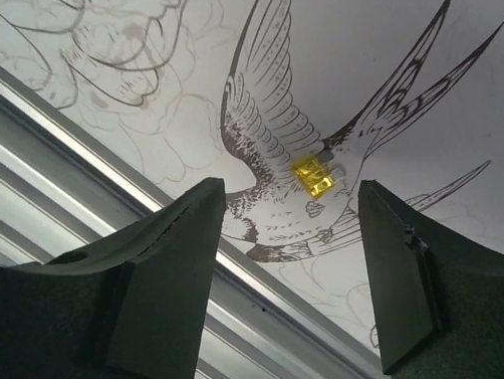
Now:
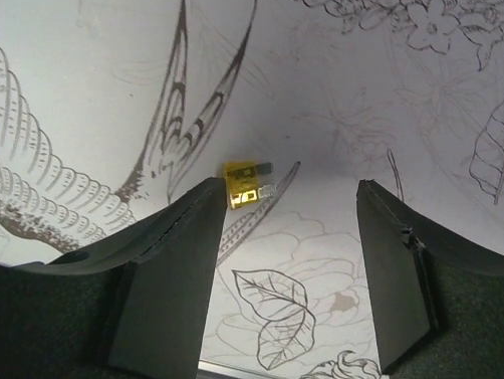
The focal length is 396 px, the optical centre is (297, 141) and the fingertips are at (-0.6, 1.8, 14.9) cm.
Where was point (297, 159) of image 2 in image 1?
[489, 158]
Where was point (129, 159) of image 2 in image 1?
[348, 113]
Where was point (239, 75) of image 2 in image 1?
[471, 68]
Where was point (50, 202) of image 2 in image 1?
[267, 131]
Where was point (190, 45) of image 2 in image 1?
[441, 30]
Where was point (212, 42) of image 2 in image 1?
[461, 33]
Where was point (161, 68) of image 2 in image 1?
[409, 43]
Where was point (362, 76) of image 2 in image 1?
out of view
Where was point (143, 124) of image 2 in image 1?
[373, 86]
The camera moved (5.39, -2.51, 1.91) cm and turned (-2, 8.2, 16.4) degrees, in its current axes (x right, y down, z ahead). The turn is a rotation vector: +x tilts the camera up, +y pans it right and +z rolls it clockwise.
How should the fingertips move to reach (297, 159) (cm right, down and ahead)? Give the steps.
Same point in image 1: (489, 158)
Lens distortion: small
Corrected for the turn = (489, 158) rotated by (2, -8.2, -16.4) degrees = (419, 100)
Disparity in x = 419 - 297 = 122 px
Pixels from centre = 419 - 297 = 122 px
Depth = (focal length * move right - pixels from centre * move ahead) / disparity = (396 * 5.39 - 122 * 1.91) / 122 = (2134.44 - 233.02) / 122 = 1901.42 / 122 = 15.6 cm
Right of the camera = (x - centre x) * depth / focal length = (297 - 297) * 15.6 / 396 = 0.0 cm
Down from the camera = (y - centre y) * depth / focal length = (159 - 141) * 15.6 / 396 = 0.7 cm
Offset = (right, down, depth) - fingertips = (0.0, 0.7, 15.6) - (-0.6, 1.8, 14.9) = (0.6, -1.1, 0.7) cm
Would the fingertips close on that exact spot? maybe
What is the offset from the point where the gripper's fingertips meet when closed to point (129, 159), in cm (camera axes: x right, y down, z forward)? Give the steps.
Same point in image 1: (348, 113)
Lens distortion: small
Corrected for the turn = (348, 113) rotated by (2, -8.2, -16.4) degrees = (280, 94)
Disparity in x = 280 - 129 = 151 px
Pixels from centre = 280 - 297 = -17 px
Depth = (focal length * move right - pixels from centre * move ahead) / disparity = (396 * 5.39 - (-17) * 1.91) / 151 = (2134.44 - (-32.47)) / 151 = 2166.91 / 151 = 14.4 cm
Right of the camera = (x - centre x) * depth / focal length = (129 - 297) * 14.4 / 396 = -6.1 cm
Down from the camera = (y - centre y) * depth / focal length = (159 - 141) * 14.4 / 396 = 0.7 cm
Offset = (right, down, depth) - fingertips = (-6.1, 0.7, 14.4) - (-0.6, 1.8, 14.9) = (-5.5, -1.1, -0.5) cm
Would the fingertips close on that exact spot? no
